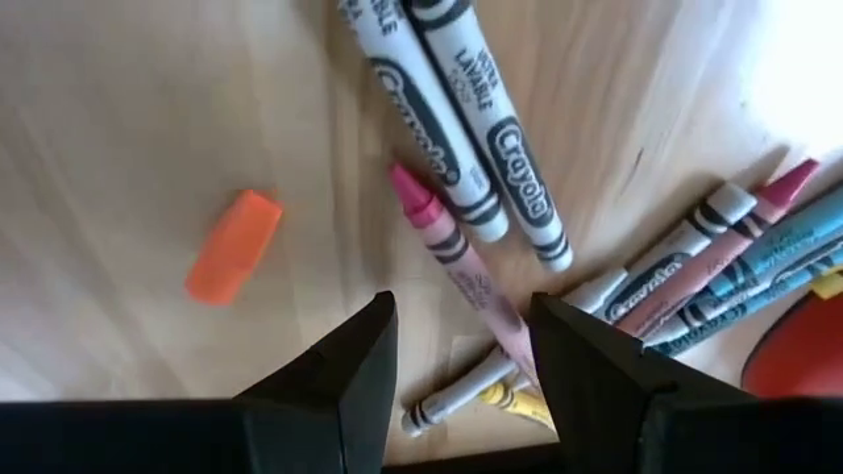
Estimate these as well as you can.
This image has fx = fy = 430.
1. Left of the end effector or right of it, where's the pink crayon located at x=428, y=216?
Should be left.
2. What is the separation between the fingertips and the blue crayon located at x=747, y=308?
My estimate: 94 millimeters.
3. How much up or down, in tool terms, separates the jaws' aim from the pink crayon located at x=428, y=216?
Just 28 millimeters up.
